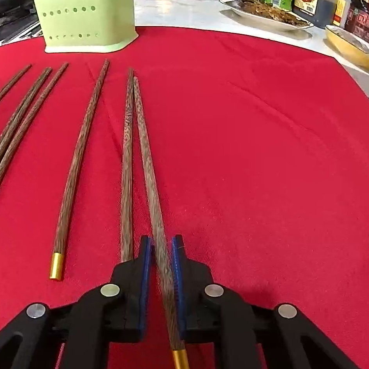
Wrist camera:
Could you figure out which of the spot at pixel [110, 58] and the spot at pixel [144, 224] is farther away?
I'd go with the spot at pixel [110, 58].
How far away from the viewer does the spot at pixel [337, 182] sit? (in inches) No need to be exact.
The camera is 7 inches from the spot at pixel [337, 182].
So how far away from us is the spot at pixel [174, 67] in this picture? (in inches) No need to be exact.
Depth: 10 inches.
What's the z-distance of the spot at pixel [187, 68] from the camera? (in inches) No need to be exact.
Depth: 10 inches.
